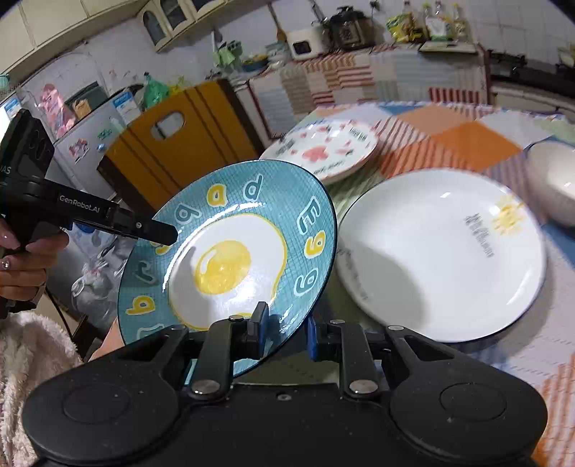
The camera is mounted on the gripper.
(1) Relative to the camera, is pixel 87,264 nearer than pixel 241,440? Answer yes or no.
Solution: no
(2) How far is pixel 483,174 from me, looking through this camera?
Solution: 27 centimetres
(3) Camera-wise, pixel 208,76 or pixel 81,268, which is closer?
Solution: pixel 81,268
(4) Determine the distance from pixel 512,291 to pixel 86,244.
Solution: 167 centimetres
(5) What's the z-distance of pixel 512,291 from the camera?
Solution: 16 centimetres
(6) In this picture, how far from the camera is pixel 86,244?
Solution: 121 centimetres
